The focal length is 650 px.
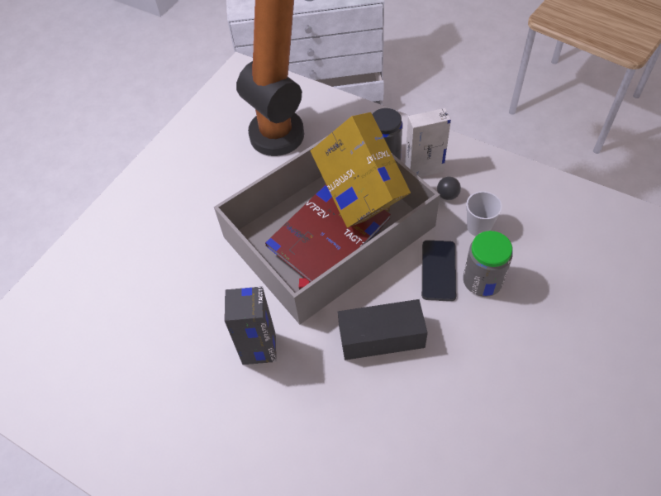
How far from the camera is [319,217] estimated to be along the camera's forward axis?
1.481 metres

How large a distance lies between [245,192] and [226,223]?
9.1 cm

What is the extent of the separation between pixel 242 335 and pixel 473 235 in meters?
0.597

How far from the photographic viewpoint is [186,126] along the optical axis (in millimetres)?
1746

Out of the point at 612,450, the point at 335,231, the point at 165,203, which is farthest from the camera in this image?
the point at 165,203

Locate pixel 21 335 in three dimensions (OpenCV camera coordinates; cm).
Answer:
(-67.8, 19.1, 142.1)

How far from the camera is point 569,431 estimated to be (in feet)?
4.080

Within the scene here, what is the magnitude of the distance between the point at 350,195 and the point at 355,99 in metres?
0.467

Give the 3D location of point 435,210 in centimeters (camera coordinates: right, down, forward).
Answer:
(23.8, -8.5, 146.4)

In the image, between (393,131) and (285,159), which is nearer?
(393,131)

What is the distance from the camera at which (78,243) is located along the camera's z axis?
155.0cm

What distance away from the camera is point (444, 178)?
1.532 metres

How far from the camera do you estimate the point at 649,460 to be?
1207 mm

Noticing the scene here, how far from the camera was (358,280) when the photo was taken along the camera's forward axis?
1443 millimetres

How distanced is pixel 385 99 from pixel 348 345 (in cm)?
176.5

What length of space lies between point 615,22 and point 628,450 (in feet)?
5.576

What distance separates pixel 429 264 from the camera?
1455mm

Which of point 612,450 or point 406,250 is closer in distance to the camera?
point 612,450

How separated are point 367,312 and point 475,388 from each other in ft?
0.865

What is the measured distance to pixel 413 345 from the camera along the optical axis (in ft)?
4.373

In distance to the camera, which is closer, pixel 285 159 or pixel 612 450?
pixel 612 450

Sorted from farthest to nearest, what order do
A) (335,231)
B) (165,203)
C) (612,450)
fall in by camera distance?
(165,203)
(335,231)
(612,450)

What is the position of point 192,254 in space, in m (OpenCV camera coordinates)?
(-0.323, 0.014, 1.515)
